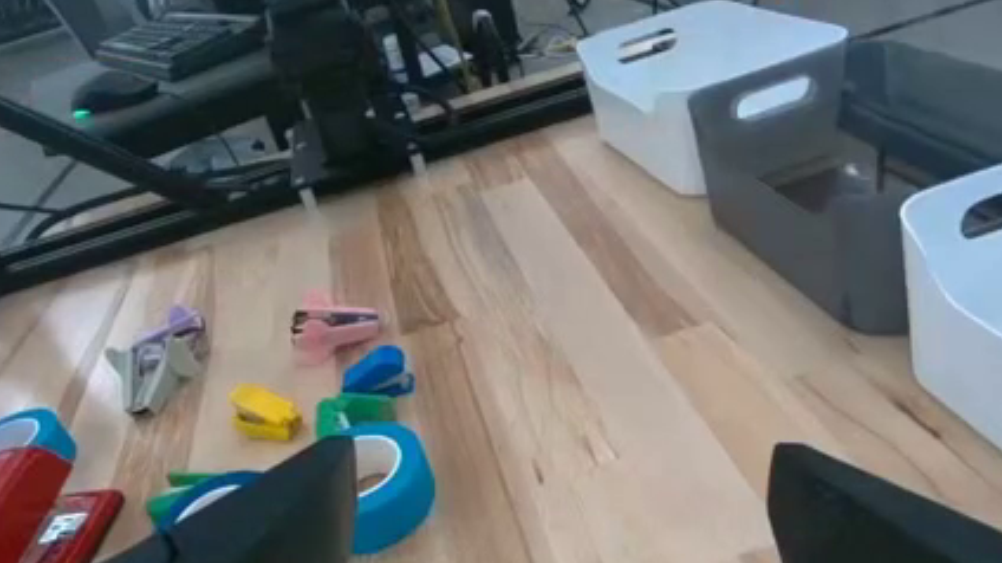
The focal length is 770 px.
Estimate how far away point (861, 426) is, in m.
0.34
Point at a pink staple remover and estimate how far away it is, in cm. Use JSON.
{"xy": [332, 327], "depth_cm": 49.2}
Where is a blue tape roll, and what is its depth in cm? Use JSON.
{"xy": [31, 426], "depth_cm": 44.7}
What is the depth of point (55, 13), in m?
2.85
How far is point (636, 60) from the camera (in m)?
0.68
